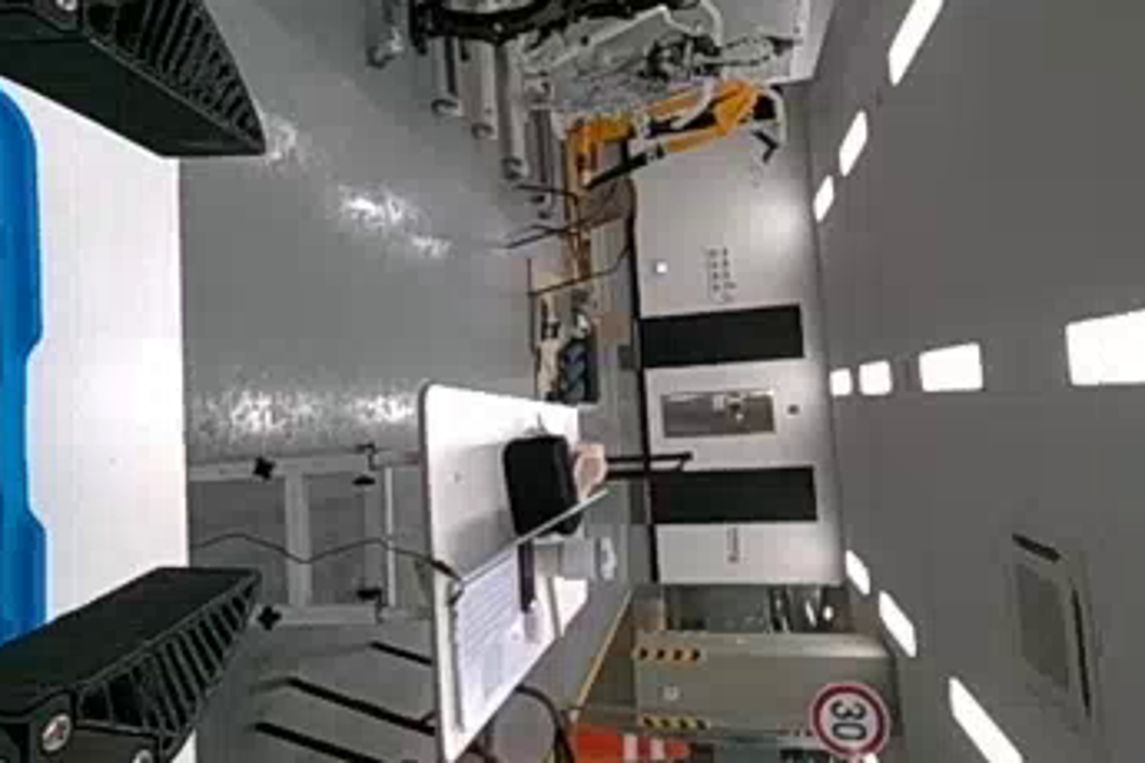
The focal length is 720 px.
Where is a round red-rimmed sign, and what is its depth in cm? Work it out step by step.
Location: (847, 708)
Edge pixels: (811, 721), (887, 721)
Size in the image = 887 - 811 = 76 px
Actual size ≈ 44.7 cm
Distance = focal length * actual size / size in the image = 720 * 44.7 / 76 = 423.5 cm
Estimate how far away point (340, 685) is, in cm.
213.7
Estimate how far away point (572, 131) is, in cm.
622.3
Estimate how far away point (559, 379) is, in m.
5.247
